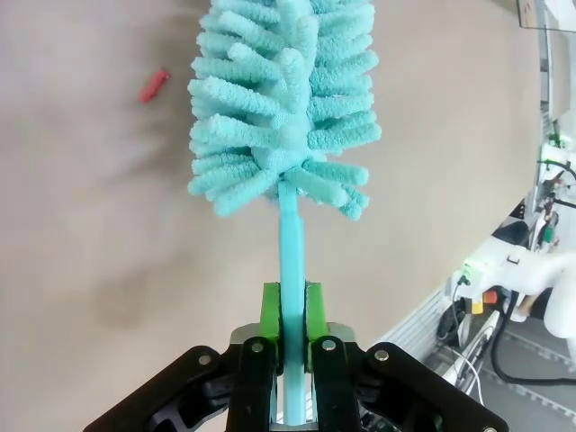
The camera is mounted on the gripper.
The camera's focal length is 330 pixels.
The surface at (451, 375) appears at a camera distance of 85.1 centimeters.
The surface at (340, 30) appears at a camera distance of 12.2 centimeters.
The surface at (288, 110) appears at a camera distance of 12.1 centimeters.
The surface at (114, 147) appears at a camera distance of 15.8 centimeters.
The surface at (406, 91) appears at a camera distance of 28.4 centimeters.
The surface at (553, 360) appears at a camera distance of 233.5 centimeters.
